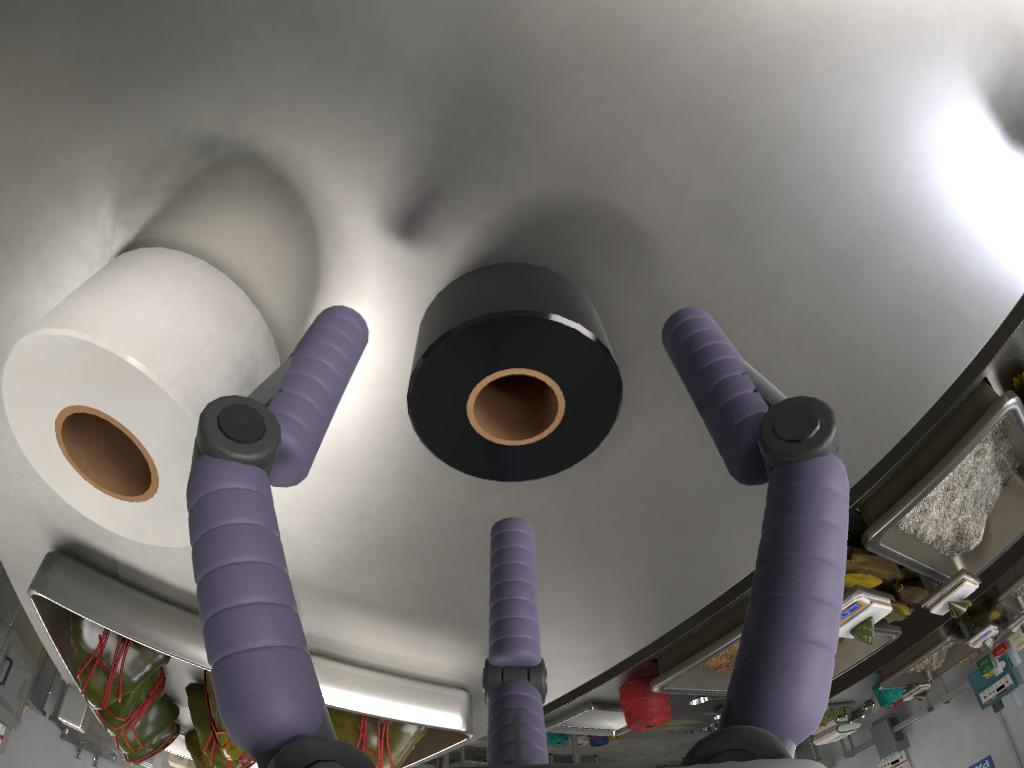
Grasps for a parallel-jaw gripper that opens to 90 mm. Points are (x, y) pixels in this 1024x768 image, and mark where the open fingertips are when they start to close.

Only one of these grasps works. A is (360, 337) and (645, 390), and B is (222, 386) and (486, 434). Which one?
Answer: A

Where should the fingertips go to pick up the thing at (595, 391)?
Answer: [[383, 371], [643, 345]]

